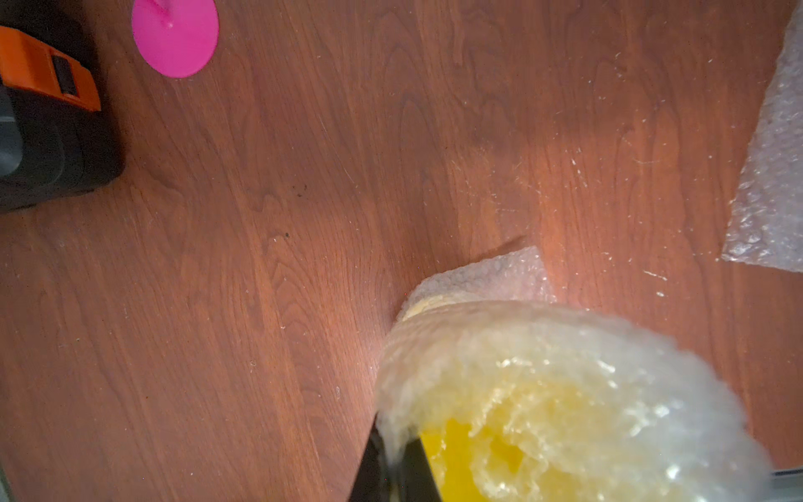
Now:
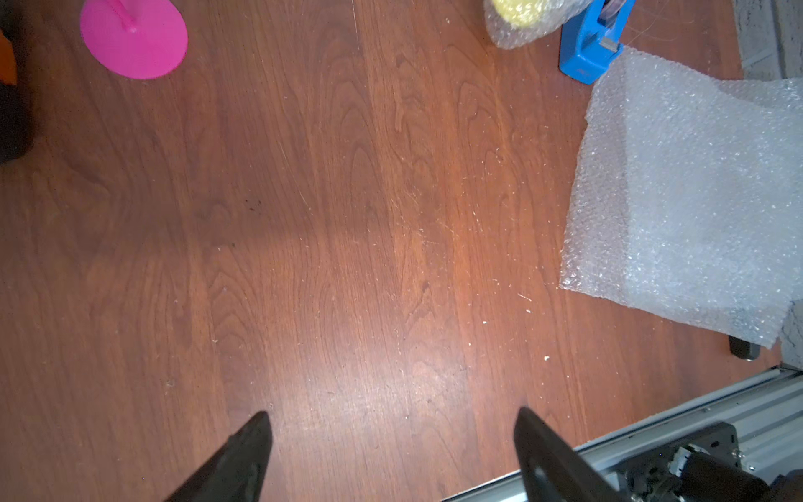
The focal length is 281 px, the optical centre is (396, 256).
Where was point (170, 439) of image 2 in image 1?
[260, 409]
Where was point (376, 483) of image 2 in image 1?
hidden
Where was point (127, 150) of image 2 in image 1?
[188, 152]
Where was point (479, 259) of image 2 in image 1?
[579, 227]
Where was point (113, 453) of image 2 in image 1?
[222, 415]
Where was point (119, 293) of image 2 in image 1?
[205, 286]
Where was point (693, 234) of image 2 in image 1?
out of view
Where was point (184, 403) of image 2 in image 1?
[266, 381]
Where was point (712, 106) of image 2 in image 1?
out of view
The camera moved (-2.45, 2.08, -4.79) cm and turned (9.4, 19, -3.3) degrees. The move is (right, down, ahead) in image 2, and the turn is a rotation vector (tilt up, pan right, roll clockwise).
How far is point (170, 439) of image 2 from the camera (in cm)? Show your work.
In image 1: (260, 409)
Lens distortion: small, but non-square pixels can throw off triangulation
Depth ~ 23.0 cm
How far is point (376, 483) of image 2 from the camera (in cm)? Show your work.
In image 1: hidden, so can't triangulate
Depth ~ 26.8 cm
